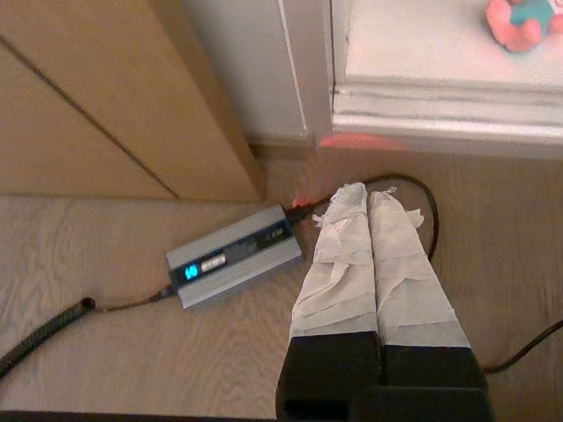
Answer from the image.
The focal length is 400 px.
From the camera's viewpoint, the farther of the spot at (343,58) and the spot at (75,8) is the spot at (343,58).
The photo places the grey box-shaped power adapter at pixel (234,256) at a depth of 0.680 metres.
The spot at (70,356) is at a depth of 0.724 metres.
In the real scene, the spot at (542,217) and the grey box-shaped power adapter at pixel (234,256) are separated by 0.545 metres, point to point.
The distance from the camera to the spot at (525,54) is 0.686 metres.
